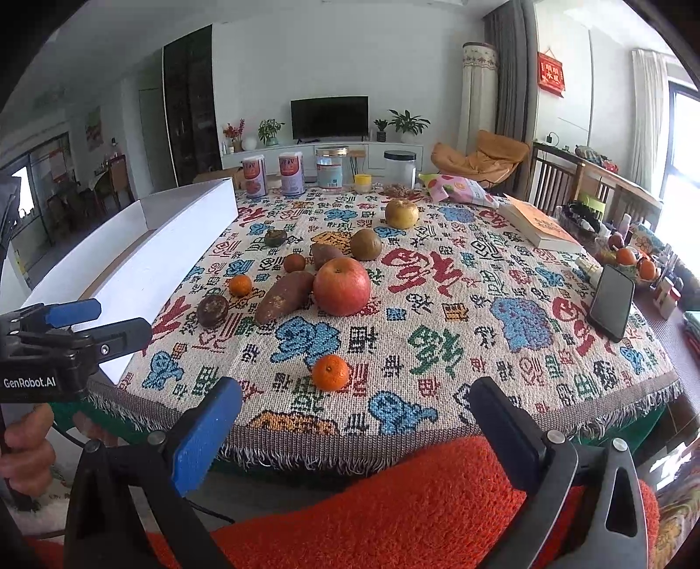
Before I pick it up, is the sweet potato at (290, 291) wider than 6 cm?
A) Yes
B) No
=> B) No
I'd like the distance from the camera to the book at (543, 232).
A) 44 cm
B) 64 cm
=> A) 44 cm
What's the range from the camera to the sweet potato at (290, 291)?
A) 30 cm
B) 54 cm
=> A) 30 cm
